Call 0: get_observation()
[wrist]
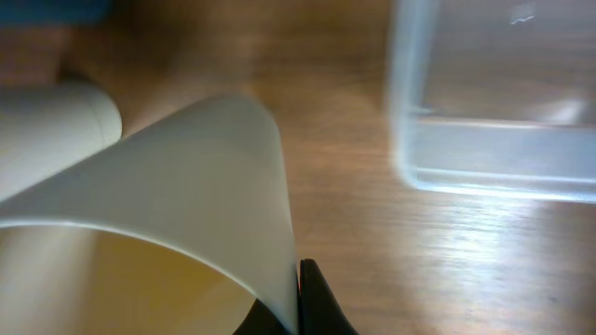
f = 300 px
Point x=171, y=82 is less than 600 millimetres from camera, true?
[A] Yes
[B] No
A
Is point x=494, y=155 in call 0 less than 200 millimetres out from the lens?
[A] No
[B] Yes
A
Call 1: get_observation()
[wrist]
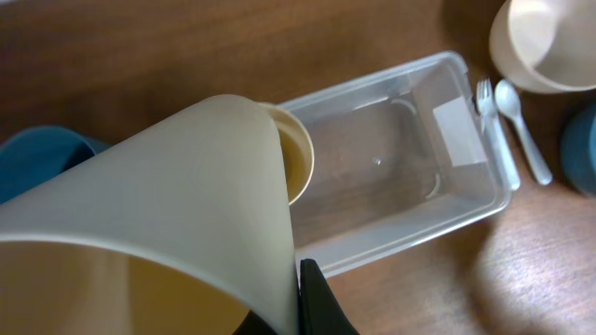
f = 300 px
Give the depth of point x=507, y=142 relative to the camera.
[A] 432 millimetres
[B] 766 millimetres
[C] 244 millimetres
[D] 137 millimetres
A
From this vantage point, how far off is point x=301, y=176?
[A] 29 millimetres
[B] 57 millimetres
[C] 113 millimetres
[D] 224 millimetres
D
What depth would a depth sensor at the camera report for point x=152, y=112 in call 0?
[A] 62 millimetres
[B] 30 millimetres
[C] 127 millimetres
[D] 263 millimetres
D
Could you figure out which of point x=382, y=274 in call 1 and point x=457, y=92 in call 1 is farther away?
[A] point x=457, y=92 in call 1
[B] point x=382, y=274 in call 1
B
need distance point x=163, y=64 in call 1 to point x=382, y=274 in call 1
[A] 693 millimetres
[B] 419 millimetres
B
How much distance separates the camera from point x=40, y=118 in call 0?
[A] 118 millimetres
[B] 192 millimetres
B
